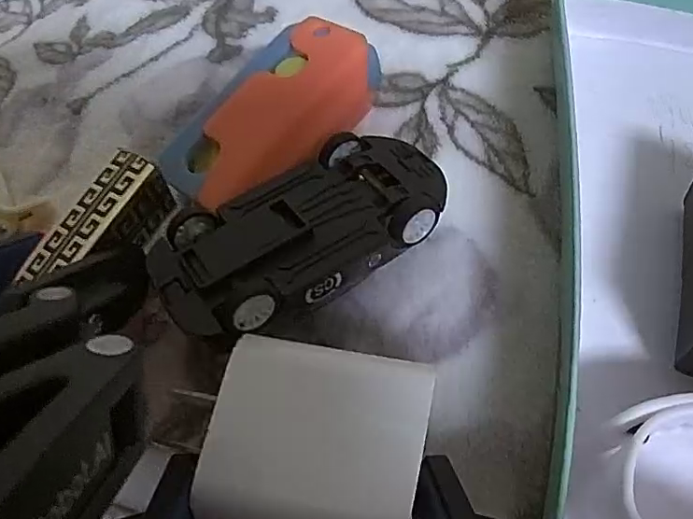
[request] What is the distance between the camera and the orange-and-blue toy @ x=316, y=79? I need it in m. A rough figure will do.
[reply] 0.15
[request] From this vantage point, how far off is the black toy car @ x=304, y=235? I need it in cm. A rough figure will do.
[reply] 13
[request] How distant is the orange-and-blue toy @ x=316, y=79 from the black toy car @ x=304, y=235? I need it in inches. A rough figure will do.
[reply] 2
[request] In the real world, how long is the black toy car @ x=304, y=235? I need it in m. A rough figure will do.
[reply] 0.07
